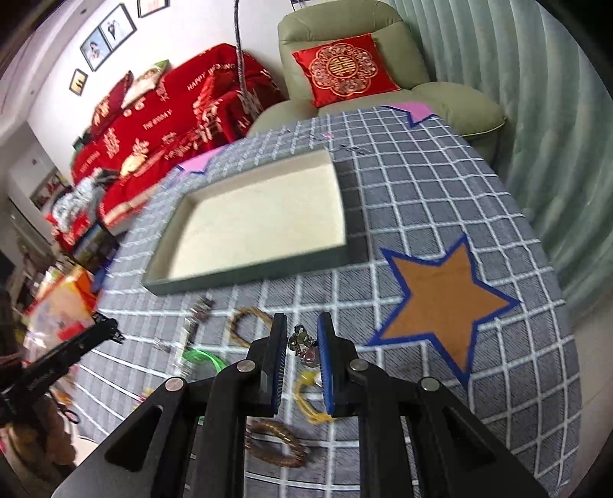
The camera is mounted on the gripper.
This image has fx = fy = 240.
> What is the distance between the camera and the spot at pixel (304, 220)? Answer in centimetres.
30.3 cm
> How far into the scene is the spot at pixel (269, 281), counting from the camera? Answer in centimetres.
26.5 cm
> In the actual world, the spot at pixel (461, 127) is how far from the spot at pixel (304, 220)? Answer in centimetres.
69.7 cm
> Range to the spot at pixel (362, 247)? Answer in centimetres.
25.3 cm
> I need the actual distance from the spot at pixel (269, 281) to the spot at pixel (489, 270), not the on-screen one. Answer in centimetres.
24.5 cm
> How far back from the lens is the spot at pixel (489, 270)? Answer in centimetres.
18.7 cm
